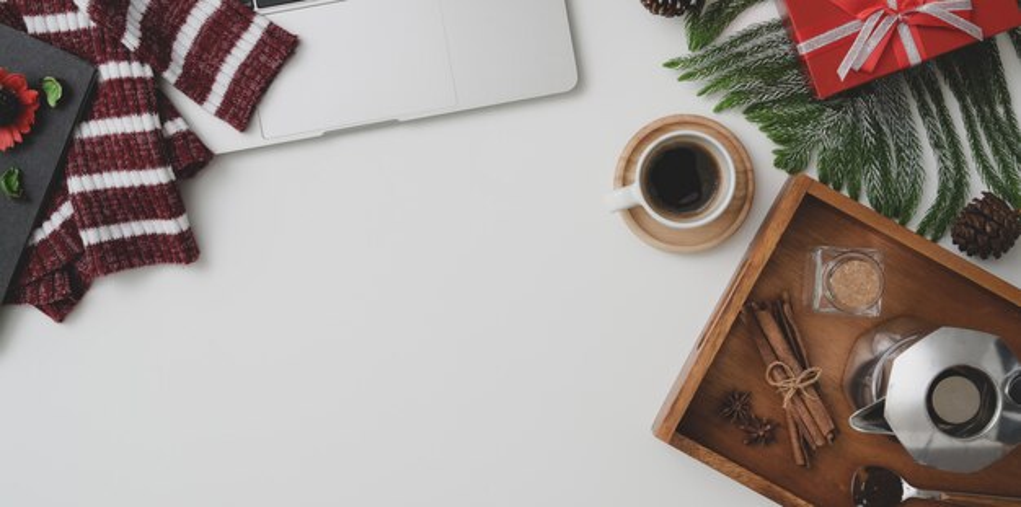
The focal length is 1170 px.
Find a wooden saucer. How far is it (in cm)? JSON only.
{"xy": [710, 229], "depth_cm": 80.2}
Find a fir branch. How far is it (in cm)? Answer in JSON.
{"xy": [941, 150], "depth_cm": 81.6}
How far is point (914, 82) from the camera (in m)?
0.816
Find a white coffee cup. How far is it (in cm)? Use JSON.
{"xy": [679, 217], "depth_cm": 78.1}
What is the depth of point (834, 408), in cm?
78.9
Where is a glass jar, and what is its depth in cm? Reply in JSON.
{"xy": [848, 281], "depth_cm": 76.9}
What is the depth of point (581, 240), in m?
0.825
